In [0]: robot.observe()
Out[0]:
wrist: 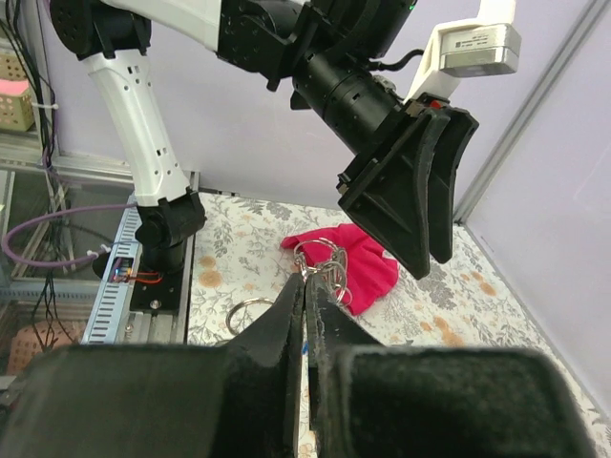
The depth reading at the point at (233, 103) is 773 millimetres.
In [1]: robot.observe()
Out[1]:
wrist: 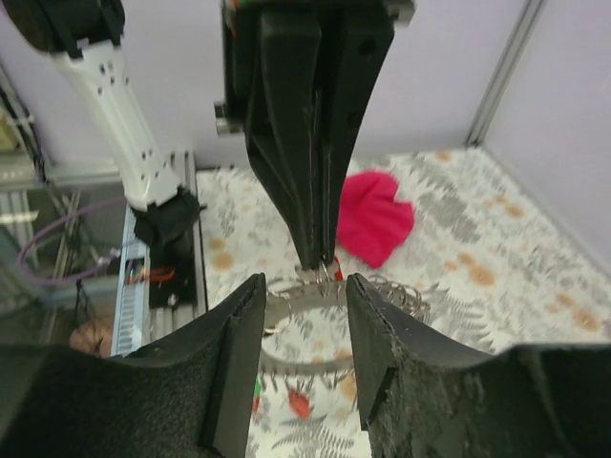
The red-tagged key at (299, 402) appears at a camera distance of 484 millimetres.
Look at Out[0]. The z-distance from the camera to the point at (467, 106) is 861 millimetres.
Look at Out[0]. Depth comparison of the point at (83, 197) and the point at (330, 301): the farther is the point at (83, 197).
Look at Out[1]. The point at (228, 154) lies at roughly 864 millimetres from the camera.
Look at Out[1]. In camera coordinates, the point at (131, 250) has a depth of 633 millimetres.
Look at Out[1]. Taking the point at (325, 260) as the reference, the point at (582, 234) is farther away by 542 millimetres.
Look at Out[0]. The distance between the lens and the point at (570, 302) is 751 millimetres.
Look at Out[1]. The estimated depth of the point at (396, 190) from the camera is 724 millimetres.
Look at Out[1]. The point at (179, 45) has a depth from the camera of 671 millimetres.
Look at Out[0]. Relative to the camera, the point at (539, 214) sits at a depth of 837 millimetres.
